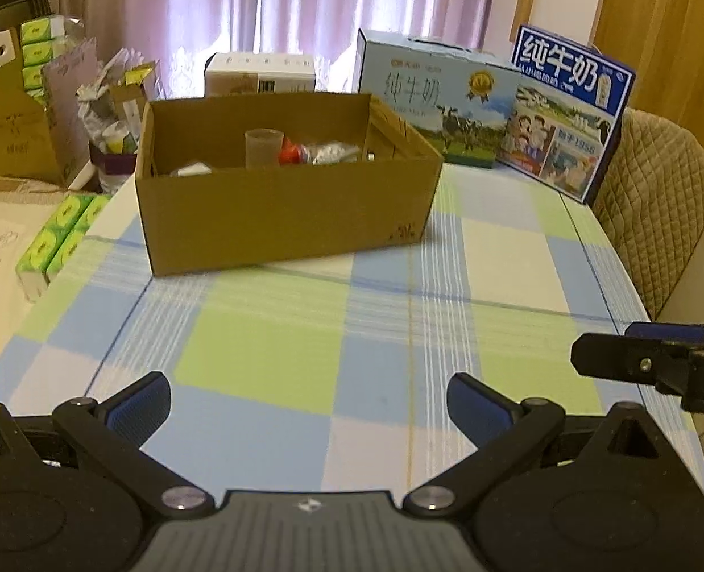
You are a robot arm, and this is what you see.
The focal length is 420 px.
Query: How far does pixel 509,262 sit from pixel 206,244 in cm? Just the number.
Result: 38.2
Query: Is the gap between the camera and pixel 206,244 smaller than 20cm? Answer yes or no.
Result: No.
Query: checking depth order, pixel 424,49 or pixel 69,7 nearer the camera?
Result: pixel 424,49
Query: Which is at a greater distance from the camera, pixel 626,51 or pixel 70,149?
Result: pixel 70,149
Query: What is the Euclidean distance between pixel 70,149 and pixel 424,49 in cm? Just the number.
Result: 104.5
